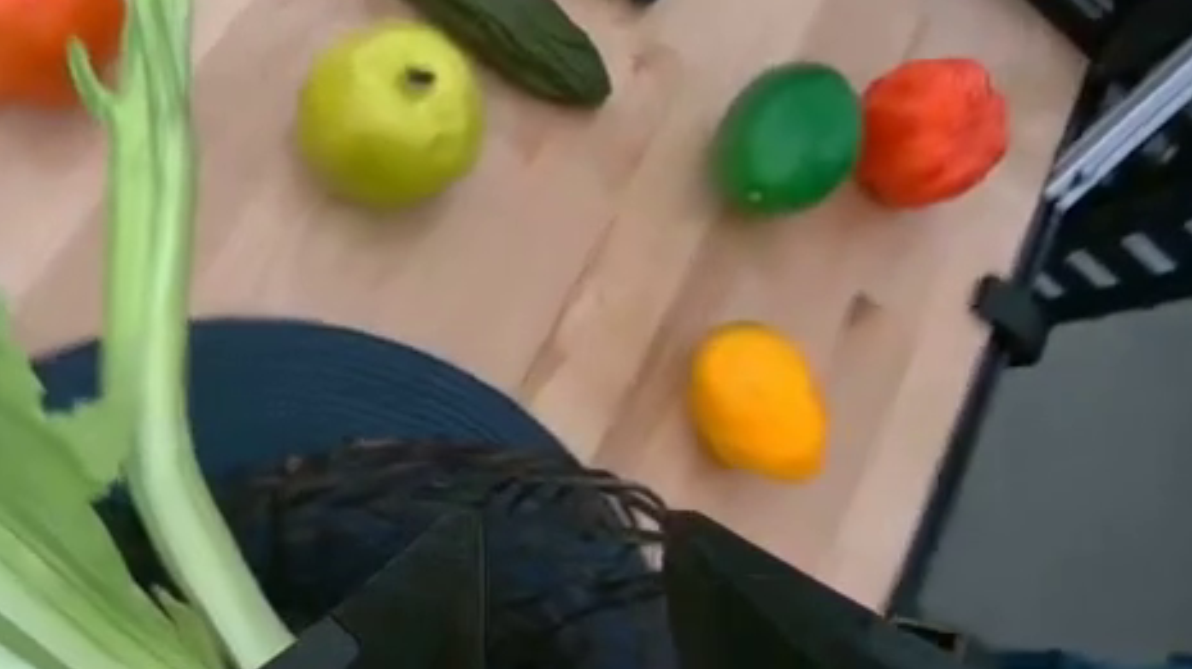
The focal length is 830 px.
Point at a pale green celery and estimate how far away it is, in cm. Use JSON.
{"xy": [142, 114], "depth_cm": 18.2}
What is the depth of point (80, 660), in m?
0.183
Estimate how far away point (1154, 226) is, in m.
0.611
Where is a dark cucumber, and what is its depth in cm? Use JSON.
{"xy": [483, 16], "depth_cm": 36.6}
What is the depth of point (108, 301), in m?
0.187
